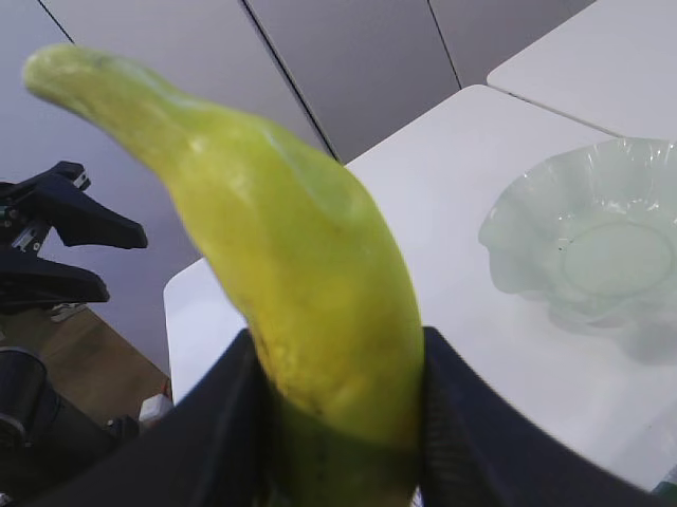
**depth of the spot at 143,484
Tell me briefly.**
Somewhere near 0.064m.

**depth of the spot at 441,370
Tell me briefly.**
Somewhere near 0.094m.

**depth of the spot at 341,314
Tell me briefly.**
Somewhere near 0.089m.

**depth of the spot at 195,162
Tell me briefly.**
Somewhere near 0.089m.

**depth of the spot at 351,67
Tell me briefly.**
Somewhere near 1.333m.

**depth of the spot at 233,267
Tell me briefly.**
Somewhere near 0.091m.

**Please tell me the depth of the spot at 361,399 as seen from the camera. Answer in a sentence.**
The spot at 361,399 sits about 0.091m away.

